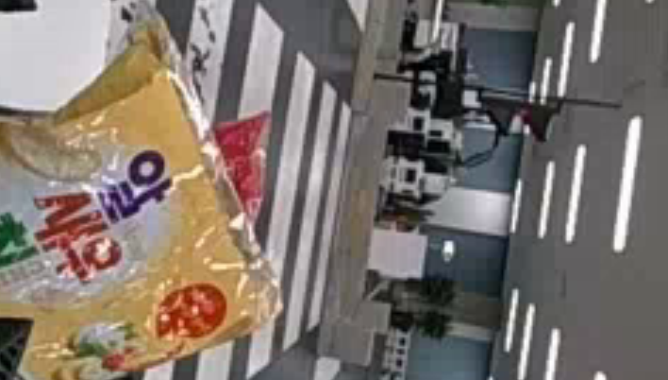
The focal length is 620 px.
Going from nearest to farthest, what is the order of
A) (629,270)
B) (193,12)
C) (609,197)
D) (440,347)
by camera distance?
(193,12) → (629,270) → (609,197) → (440,347)

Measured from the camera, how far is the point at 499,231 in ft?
46.54

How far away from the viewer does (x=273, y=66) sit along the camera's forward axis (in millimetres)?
3586

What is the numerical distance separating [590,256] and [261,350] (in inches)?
173.39

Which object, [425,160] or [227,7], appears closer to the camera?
[227,7]

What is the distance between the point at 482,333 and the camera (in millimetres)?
14199

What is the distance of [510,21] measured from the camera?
45.077 feet

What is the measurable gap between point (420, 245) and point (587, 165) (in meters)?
2.36

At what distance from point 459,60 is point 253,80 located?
6772mm

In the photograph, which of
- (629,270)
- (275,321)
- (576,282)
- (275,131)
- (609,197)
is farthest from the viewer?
(576,282)

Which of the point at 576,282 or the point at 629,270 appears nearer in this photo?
the point at 629,270

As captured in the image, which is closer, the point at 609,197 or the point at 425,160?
the point at 609,197

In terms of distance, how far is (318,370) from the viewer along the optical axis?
274.45 inches

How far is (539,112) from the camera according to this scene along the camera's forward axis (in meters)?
6.23

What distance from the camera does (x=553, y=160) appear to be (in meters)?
10.39

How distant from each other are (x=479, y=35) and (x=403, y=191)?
611.4 cm

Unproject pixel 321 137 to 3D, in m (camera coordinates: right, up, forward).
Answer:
(-0.123, 0.447, 5.229)

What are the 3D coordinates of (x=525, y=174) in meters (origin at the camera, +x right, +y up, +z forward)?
(3.901, 0.343, 13.400)

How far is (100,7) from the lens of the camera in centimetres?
58.7

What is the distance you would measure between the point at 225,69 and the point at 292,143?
59.30 inches

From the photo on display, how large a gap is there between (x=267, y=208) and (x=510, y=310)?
9936mm

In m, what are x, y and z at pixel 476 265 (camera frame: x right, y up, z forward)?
(3.108, -1.654, 14.293)

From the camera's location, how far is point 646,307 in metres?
5.18
